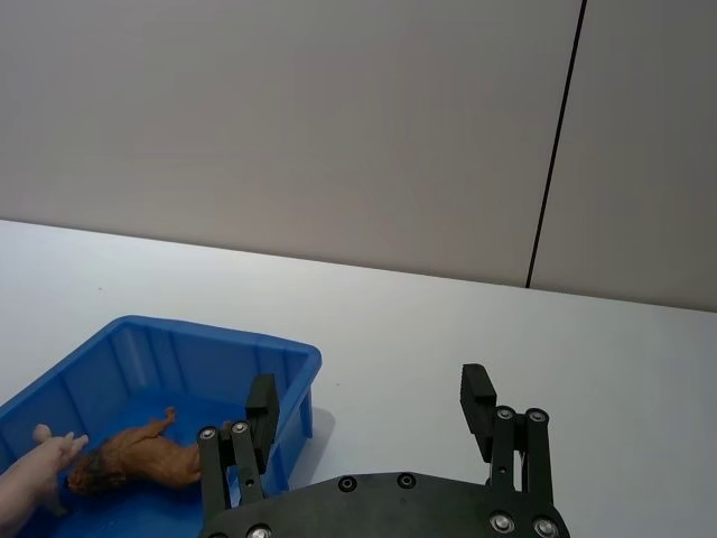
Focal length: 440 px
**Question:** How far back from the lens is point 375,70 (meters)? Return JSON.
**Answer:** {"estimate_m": 0.461}

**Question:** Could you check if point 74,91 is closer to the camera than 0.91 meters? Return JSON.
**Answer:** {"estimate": true}

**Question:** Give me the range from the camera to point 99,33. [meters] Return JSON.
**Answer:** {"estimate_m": 0.520}

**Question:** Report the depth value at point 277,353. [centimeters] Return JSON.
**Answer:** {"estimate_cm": 32.2}

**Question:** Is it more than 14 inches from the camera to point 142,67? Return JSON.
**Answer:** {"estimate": true}

